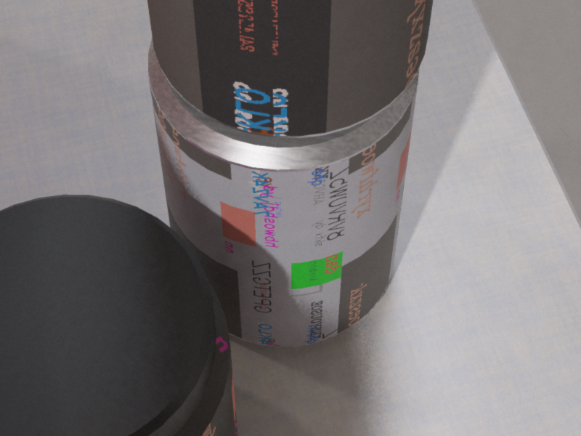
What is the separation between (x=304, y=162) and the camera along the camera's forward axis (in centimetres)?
34.1

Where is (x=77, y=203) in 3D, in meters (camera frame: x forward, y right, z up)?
(0.347, -0.056, 0.004)

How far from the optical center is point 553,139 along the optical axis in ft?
5.090

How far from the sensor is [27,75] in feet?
1.611

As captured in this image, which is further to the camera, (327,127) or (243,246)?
(243,246)

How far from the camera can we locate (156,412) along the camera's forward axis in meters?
0.316

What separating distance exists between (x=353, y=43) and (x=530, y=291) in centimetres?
16.3

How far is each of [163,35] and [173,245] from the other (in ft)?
0.175

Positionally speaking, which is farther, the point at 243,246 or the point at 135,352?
the point at 243,246

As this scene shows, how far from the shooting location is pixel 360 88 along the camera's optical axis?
0.326 metres

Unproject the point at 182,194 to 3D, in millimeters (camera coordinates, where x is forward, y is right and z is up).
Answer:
(376, -31, 7)

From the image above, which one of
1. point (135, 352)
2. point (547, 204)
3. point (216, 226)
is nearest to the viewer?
point (135, 352)

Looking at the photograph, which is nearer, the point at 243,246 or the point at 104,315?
the point at 104,315

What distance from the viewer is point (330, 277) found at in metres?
0.394

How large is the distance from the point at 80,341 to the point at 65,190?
14.6 centimetres

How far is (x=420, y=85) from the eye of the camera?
1.604 feet

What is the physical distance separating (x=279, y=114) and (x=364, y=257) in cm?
8.2

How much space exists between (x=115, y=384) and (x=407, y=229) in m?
0.163

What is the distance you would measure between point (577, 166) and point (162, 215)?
113.8 cm

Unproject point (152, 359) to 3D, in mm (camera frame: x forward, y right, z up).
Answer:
(323, -34, -34)

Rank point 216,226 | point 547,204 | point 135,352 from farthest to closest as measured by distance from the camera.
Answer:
point 547,204, point 216,226, point 135,352

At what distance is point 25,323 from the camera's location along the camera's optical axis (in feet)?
1.078

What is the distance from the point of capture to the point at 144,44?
0.499 m
